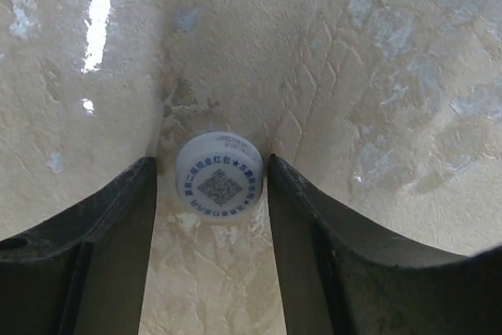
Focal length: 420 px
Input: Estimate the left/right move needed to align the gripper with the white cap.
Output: right by 0.3 centimeters
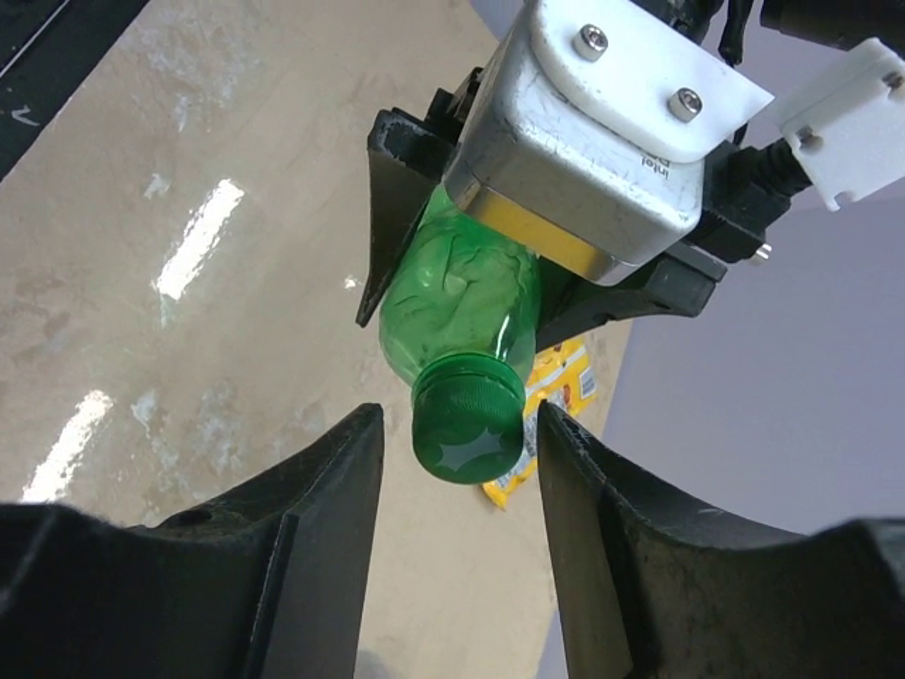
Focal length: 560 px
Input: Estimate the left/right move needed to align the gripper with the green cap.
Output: right by 0.2 centimeters
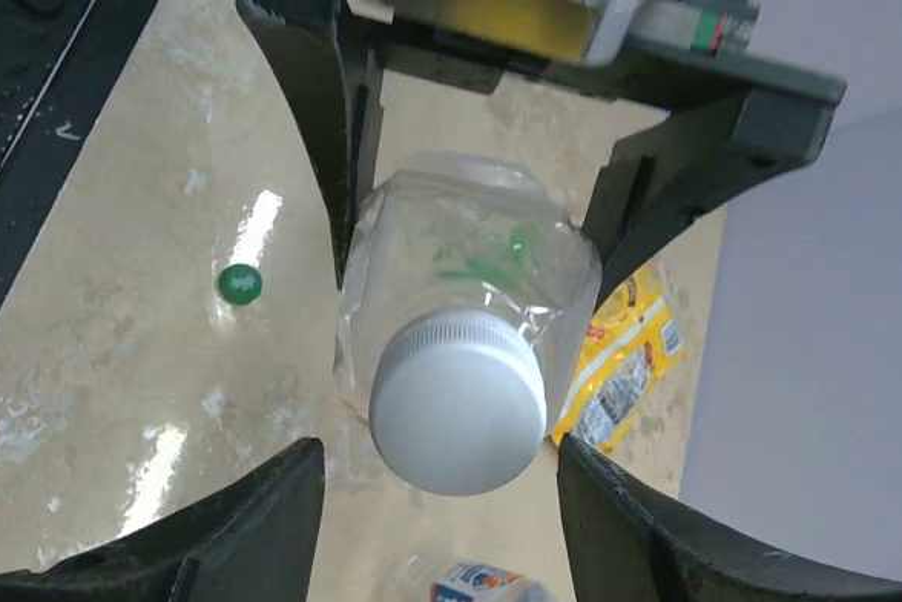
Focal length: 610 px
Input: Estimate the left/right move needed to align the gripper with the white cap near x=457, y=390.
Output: right by 0.4 centimeters
